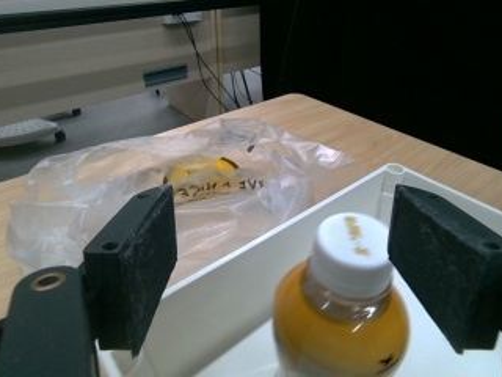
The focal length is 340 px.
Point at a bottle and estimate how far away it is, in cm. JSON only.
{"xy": [342, 314], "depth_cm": 13.1}
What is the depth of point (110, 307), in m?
0.070
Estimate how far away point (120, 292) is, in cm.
6.9
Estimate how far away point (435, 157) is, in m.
0.507
